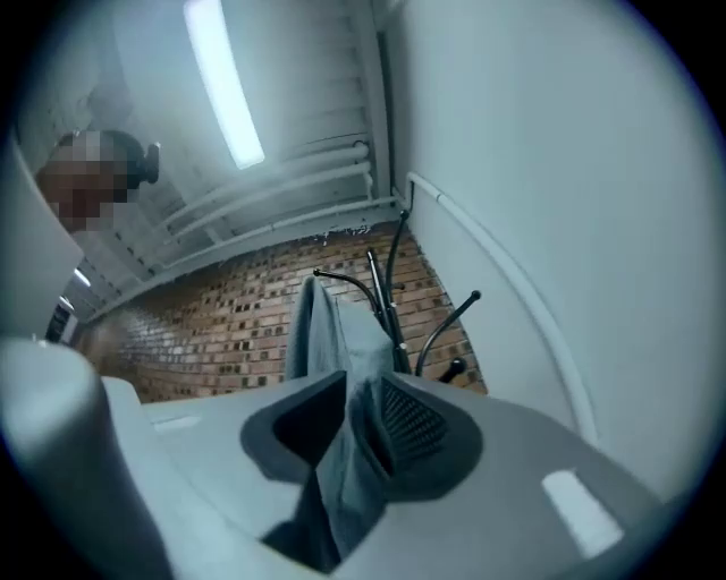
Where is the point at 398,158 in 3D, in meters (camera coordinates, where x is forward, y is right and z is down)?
(1.035, 0.246, -0.926)

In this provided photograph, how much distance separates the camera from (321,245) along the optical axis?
3.808 ft

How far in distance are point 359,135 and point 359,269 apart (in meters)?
1.139

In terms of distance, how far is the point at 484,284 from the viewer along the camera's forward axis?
1.684 ft

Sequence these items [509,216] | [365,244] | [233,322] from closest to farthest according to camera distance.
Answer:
1. [509,216]
2. [233,322]
3. [365,244]

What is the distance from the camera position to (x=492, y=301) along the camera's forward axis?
1.589 ft

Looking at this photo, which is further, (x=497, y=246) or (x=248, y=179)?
(x=248, y=179)

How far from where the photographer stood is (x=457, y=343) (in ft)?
2.130

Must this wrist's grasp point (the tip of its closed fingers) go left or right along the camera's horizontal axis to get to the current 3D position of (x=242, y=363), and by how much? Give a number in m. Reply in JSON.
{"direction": "left", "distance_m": 0.579}

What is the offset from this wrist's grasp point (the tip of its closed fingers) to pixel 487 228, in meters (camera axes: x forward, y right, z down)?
(0.343, 0.389, -0.239)

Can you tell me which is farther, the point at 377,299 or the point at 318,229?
the point at 318,229

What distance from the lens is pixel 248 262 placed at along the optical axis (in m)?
1.160

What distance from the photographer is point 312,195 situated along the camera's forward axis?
1.449 m

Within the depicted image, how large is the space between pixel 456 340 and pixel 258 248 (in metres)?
1.502

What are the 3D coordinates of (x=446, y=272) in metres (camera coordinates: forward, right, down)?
(0.784, 0.400, -0.075)

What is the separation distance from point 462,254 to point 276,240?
1312 millimetres

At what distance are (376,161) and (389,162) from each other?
0.509 feet

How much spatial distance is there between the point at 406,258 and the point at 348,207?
22.99 inches

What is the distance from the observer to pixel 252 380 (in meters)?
0.631

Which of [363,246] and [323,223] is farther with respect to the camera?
[323,223]

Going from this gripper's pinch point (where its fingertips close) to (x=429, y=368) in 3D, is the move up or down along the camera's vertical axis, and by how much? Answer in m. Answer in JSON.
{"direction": "down", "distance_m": 0.263}

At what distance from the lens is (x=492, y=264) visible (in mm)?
457

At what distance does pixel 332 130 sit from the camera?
3.478ft

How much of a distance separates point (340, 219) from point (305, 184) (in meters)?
0.394

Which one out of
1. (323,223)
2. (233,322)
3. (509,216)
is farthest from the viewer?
(323,223)

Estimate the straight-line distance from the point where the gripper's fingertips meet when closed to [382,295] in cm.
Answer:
27.8

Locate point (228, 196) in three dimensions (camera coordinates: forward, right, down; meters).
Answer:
(1.042, -1.063, -0.719)
